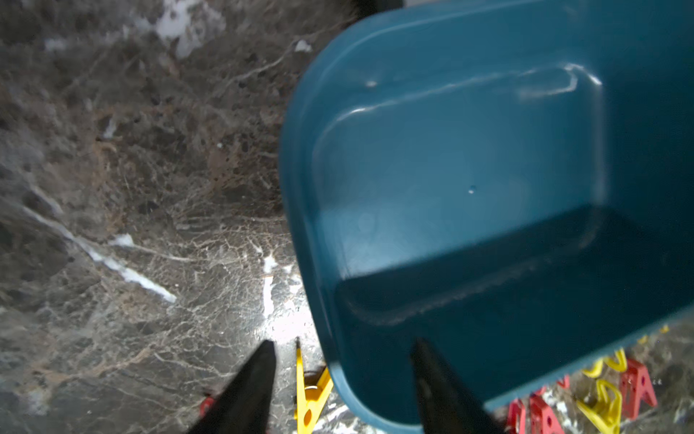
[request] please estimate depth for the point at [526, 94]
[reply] The camera is 16.5 cm from the point at [526, 94].
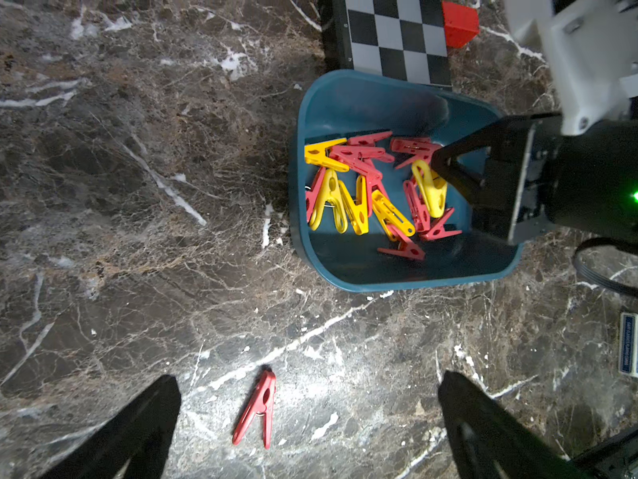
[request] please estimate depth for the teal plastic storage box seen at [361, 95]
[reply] The camera is 23.7 cm from the teal plastic storage box seen at [361, 95].
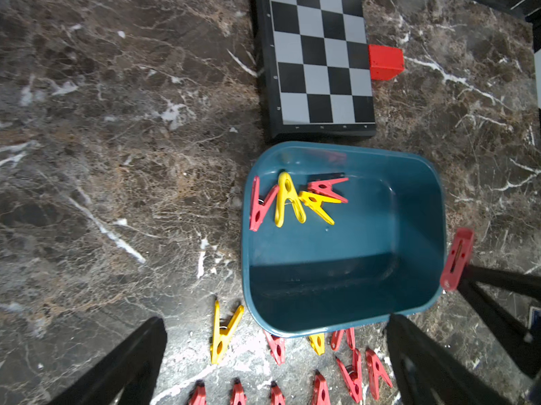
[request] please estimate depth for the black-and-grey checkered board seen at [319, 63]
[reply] The camera is 26.2 cm from the black-and-grey checkered board seen at [319, 63].
